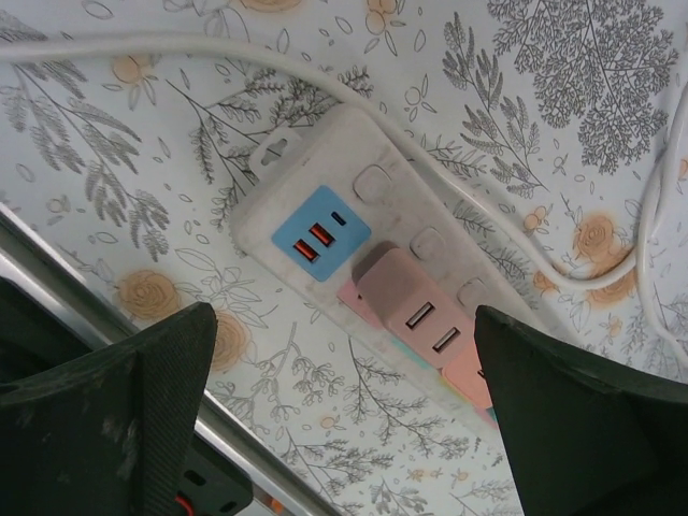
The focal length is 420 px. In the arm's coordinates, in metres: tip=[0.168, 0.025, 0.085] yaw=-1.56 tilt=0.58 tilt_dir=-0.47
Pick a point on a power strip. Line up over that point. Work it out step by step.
Power strip: pixel (345, 190)
Spot straight below the gripper: (313, 264)
Error right in the image ≈ 0.015 m
Error up in the image ≈ 0.033 m
Image right, in the arm's axes = (cos(yaw), sin(yaw)) = (cos(-1.56), sin(-1.56)) = (0.011, -1.000)
Image up, in the arm's axes = (-sin(yaw), cos(yaw)) = (1.000, 0.011)
Move = error right · image right + error up · image up = 0.015 · (0.011, -1.000) + 0.033 · (1.000, 0.011) = (0.033, -0.015) m
Goal = tip + move = (0.168, 0.025) + (0.033, -0.015) = (0.201, 0.010) m
Length of the move = √(0.033² + (-0.015)²) = 0.036 m
Already lined up (within 0.02 m)? 0.036 ≥ 0.02, so no
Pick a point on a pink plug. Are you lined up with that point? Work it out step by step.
Pink plug: pixel (412, 306)
Spot straight below the gripper: (313, 264)
Error right in the image ≈ 0.028 m
Error up in the image ≈ -0.003 m
Image right, in the arm's axes = (cos(yaw), sin(yaw)) = (cos(-1.56), sin(-1.56)) = (0.011, -1.000)
Image up, in the arm's axes = (-sin(yaw), cos(yaw)) = (1.000, 0.011)
Move = error right · image right + error up · image up = 0.028 · (0.011, -1.000) + (-0.003) · (1.000, 0.011) = (-0.003, -0.028) m
Goal = tip + move = (0.168, 0.025) + (-0.003, -0.028) = (0.165, -0.003) m
Length of the move = √((-0.003)² + (-0.028)²) = 0.028 m
Lined up (within 0.02 m)? 0.028 ≥ 0.02, so no
